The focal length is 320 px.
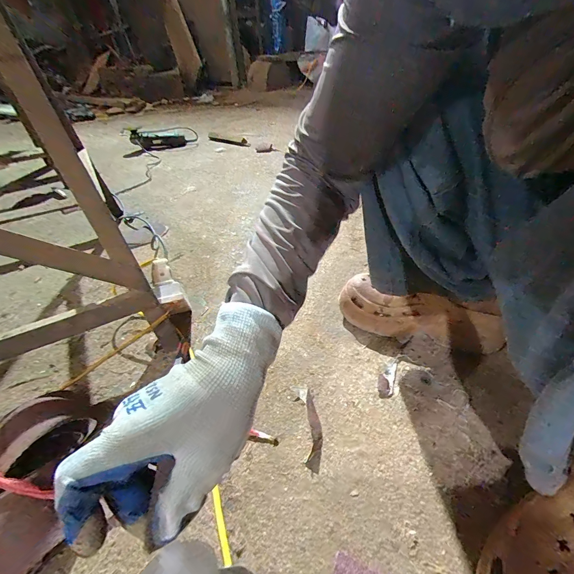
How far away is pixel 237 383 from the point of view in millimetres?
206

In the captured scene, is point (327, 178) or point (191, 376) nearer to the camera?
point (191, 376)

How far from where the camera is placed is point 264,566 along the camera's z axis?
0.31m

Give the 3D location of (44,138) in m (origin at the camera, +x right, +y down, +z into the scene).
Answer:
(-0.301, -0.186, 0.403)

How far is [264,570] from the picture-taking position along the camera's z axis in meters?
0.31

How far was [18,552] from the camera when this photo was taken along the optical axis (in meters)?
0.30

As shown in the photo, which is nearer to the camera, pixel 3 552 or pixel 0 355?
pixel 3 552

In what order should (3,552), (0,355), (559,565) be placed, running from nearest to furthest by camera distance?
(559,565) → (3,552) → (0,355)

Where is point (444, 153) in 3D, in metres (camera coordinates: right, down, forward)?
(0.147, -0.126, 0.304)

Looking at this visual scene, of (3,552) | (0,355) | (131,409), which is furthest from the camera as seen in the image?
(0,355)

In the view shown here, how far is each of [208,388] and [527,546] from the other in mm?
296

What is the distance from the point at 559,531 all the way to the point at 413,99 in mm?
378

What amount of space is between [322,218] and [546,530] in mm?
324

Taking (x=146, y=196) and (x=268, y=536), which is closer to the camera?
(x=268, y=536)

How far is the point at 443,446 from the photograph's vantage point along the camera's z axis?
0.39 meters

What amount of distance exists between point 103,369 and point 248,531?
0.33 m

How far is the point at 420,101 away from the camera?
10.89 inches

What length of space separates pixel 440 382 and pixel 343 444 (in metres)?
0.17

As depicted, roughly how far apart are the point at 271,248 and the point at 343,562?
0.31 metres

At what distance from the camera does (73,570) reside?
0.32 metres

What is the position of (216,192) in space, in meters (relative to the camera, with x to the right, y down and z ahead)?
(-0.252, -0.340, 1.159)

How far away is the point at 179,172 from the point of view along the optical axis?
1.33 meters

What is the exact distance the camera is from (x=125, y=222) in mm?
963
